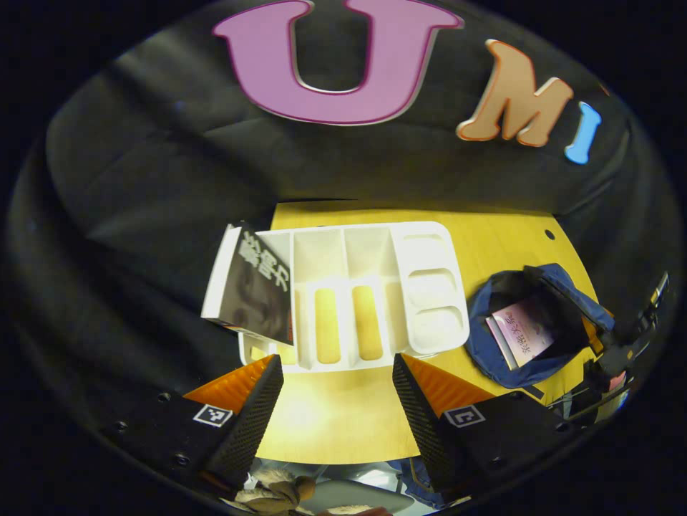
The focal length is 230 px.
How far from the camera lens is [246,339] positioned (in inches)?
12.18

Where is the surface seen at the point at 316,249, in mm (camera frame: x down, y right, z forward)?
(-18, -48, 409)

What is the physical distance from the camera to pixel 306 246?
1.319 ft

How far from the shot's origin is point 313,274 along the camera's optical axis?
0.485 metres

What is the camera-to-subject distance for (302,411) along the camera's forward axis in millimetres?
357

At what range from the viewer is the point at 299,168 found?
17.86 inches

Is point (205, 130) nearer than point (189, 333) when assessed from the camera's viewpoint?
Yes

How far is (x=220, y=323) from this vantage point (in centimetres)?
23.8

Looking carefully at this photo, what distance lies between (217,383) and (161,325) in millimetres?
525

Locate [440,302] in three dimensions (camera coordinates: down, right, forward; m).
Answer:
(0.078, 0.153, 0.332)

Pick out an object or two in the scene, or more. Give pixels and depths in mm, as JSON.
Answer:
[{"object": "white bookshelf", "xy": [376, 294], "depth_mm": 510}, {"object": "blue schoolbag", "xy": [530, 325], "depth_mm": 387}, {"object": "dark-covered book", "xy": [255, 287], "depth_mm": 307}, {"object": "yellow wooden table", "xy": [325, 423], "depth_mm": 342}]

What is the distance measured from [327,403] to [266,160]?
0.574 meters

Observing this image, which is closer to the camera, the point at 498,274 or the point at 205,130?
the point at 205,130

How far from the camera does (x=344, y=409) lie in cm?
36.1

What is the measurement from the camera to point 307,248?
404 mm

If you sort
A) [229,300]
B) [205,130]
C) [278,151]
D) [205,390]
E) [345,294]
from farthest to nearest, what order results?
[345,294] > [278,151] > [205,130] > [229,300] > [205,390]

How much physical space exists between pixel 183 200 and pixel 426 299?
528 millimetres

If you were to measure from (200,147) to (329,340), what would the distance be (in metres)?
0.525
